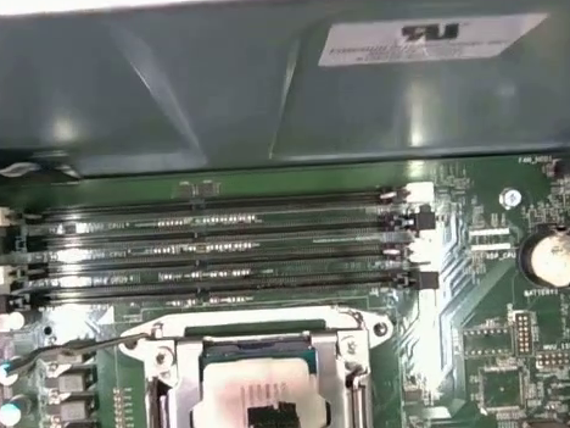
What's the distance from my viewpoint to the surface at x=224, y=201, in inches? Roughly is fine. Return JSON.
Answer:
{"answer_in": 7}
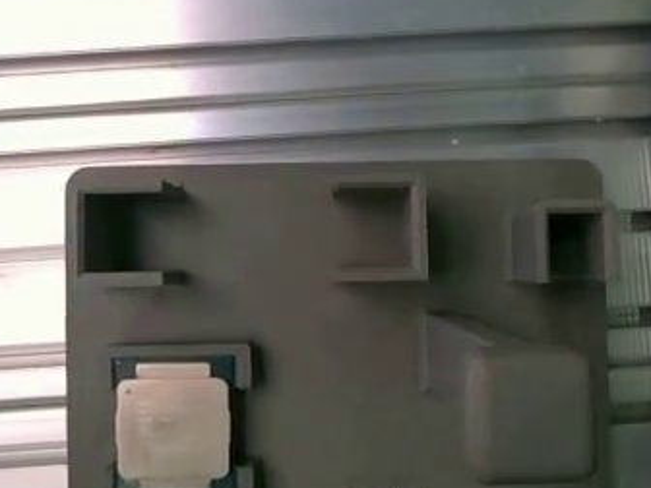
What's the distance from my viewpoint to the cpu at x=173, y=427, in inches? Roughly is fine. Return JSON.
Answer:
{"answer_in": 12}
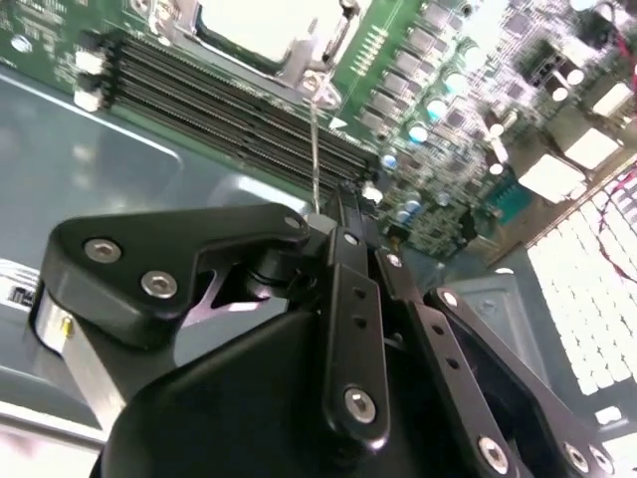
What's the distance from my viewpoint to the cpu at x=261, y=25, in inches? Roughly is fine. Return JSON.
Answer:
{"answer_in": 7}
